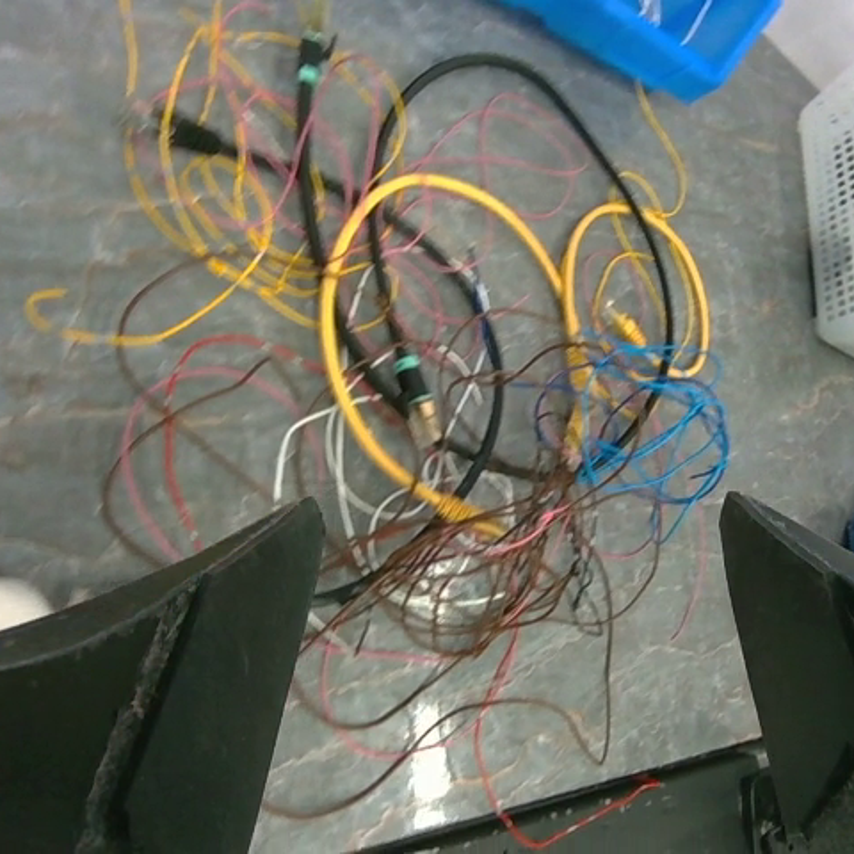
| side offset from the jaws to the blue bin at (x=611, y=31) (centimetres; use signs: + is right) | +6 |
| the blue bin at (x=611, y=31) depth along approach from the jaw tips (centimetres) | 42 |
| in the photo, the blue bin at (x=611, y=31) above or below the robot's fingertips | above |
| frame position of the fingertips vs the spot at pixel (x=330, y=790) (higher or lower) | higher |
